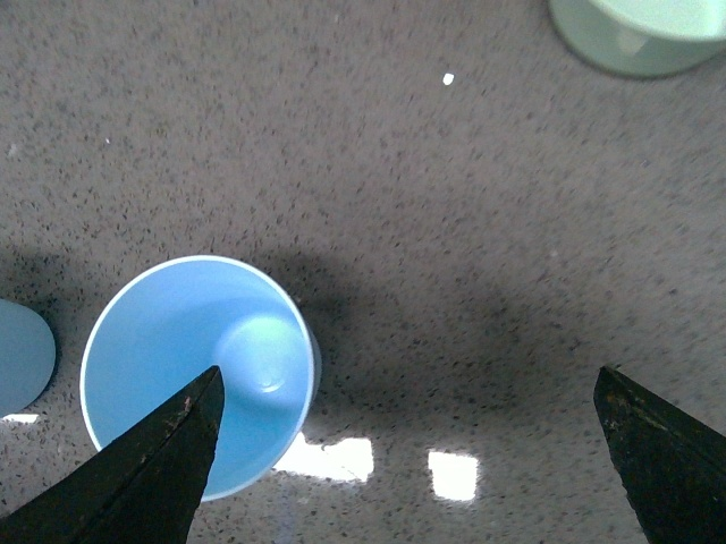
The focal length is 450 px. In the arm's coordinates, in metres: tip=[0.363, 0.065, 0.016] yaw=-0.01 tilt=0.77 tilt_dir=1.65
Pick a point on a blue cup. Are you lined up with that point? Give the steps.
Blue cup: pixel (197, 312)
Spot straight below the gripper: (398, 384)
Offset right in the image ≈ -0.086 m
Offset up in the image ≈ 0.029 m
Image right, in the arm's axes = (cos(yaw), sin(yaw)) = (cos(-0.01), sin(-0.01)) = (1.000, -0.010)
Image up, in the arm's axes = (-sin(yaw), cos(yaw)) = (0.010, 1.000)
Move = offset right · image right + offset up · image up = -0.086 · (1.000, -0.010) + 0.029 · (0.010, 1.000) = (-0.086, 0.030) m
Goal = tip + move = (0.363, 0.065) + (-0.086, 0.030) = (0.277, 0.095) m
Distance to move = √((-0.086)² + 0.030²) = 0.091 m
Lined up (within 0.02 m)? 0.091 ≥ 0.02, so no
